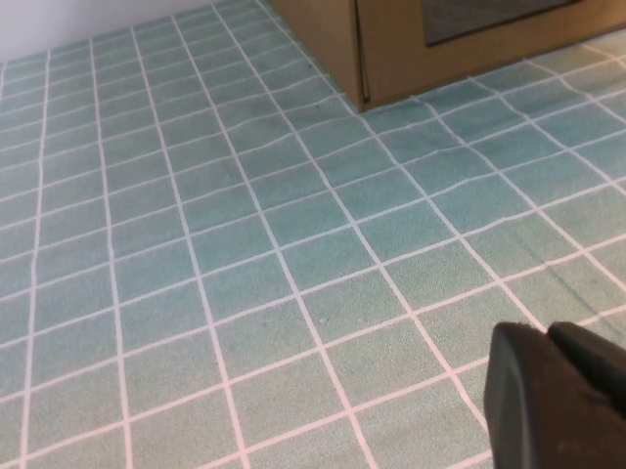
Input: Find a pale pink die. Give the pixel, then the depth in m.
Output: I can't see the pale pink die here.
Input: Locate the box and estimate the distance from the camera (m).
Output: (411,49), 0.425 m
